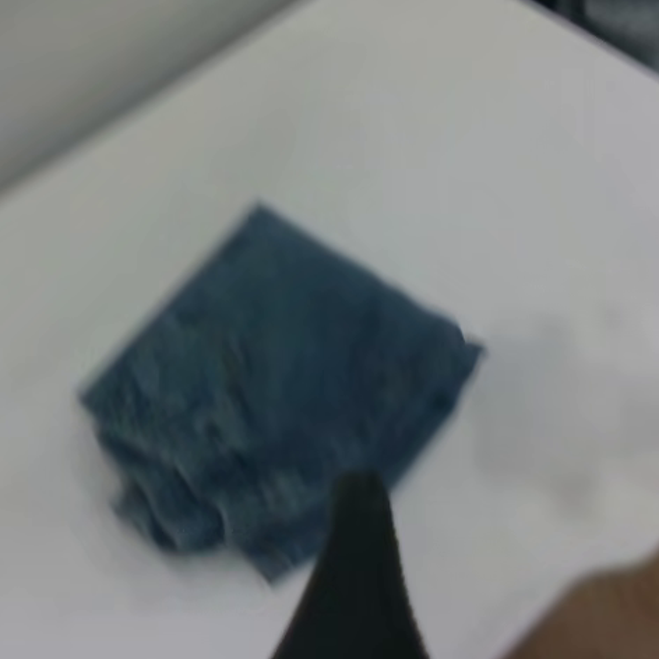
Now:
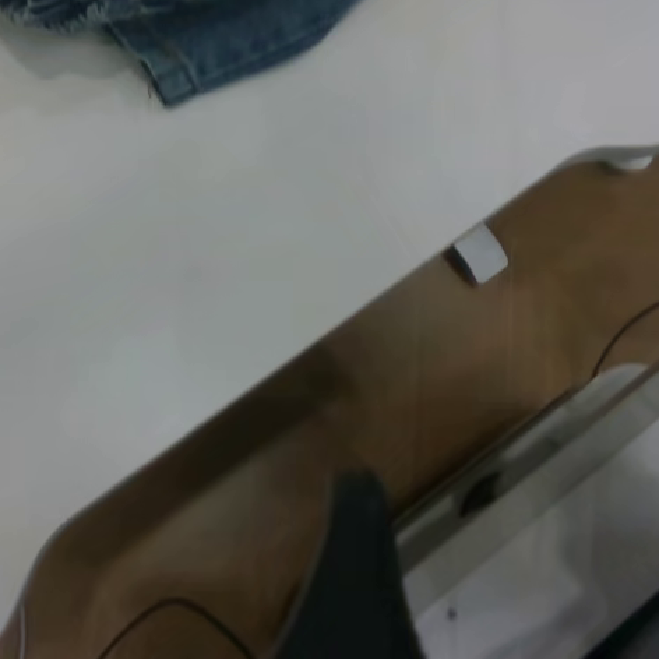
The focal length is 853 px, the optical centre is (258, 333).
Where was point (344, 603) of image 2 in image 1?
on the gripper
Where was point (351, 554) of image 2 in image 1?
on the gripper
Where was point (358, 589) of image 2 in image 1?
on the gripper
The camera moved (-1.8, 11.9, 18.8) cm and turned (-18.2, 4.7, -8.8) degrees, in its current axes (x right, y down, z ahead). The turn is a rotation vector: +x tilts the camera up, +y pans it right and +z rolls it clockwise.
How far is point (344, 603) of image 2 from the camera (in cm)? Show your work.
Match in image 1: it moves with the camera, so can't triangulate
Depth by eye ≈ 9.1 cm
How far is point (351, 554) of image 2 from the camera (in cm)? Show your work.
Match in image 1: it moves with the camera, so can't triangulate
Depth by eye ≈ 10.1 cm
